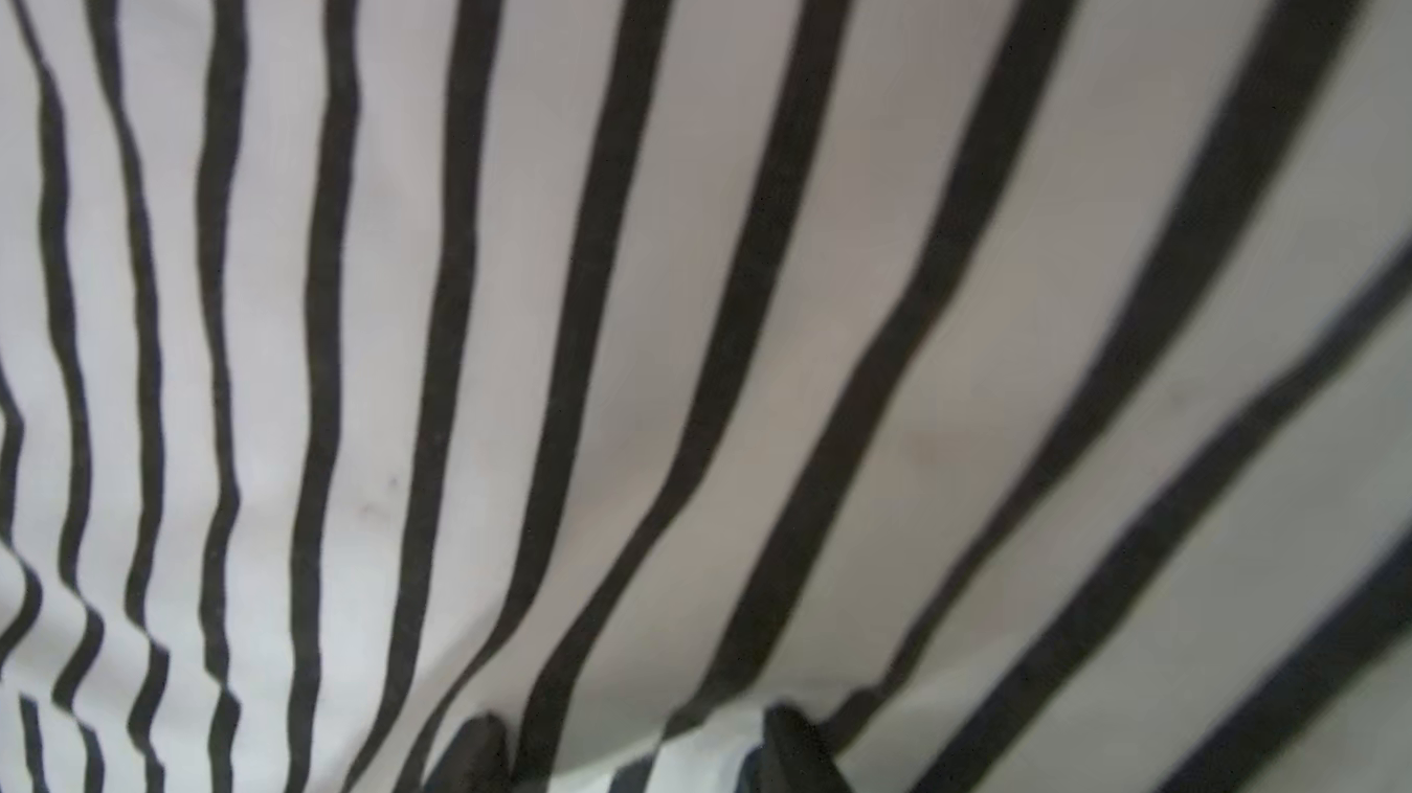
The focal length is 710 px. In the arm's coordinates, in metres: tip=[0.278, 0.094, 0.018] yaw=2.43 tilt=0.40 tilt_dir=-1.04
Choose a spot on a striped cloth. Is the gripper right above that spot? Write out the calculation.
Striped cloth: pixel (500, 163)
Spot straight below the gripper: (648, 706)
Gap right in the picture ≈ -0.020 m
Gap up in the picture ≈ 0.070 m
Picture right, in the arm's axes = (cos(yaw), sin(yaw)) = (cos(2.43), sin(2.43)) = (-0.757, 0.653)
Picture up, in the arm's axes = (-sin(yaw), cos(yaw)) = (-0.653, -0.757)
Move = gap right × picture right + gap up × picture up = -0.020 × (-0.757, 0.653) + 0.070 × (-0.653, -0.757) = (-0.031, -0.066) m
New position = tip + move = (0.278, 0.094) + (-0.031, -0.066) = (0.247, 0.028) m
Distance to move = √((-0.031)² + (-0.066)²) = 0.073 m
Lined up (within 0.02 m)? 0.073 ≥ 0.02, so no
